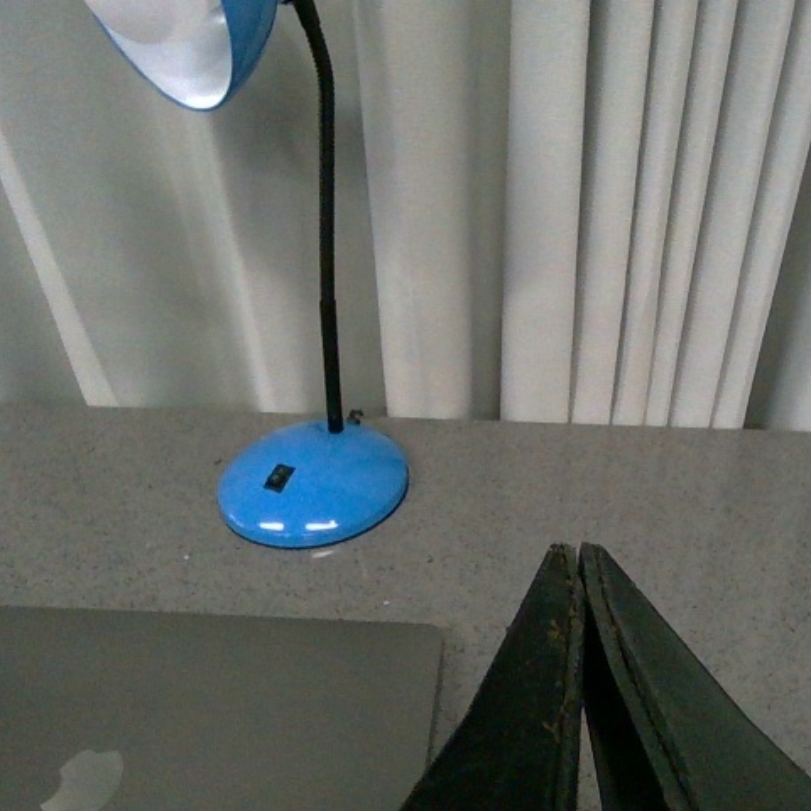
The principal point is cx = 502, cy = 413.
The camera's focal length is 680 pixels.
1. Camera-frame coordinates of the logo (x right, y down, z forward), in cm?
(-19.5, 17.2, 31.5)
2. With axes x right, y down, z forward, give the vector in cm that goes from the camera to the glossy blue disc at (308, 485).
(-13.7, 5.1, 47.2)
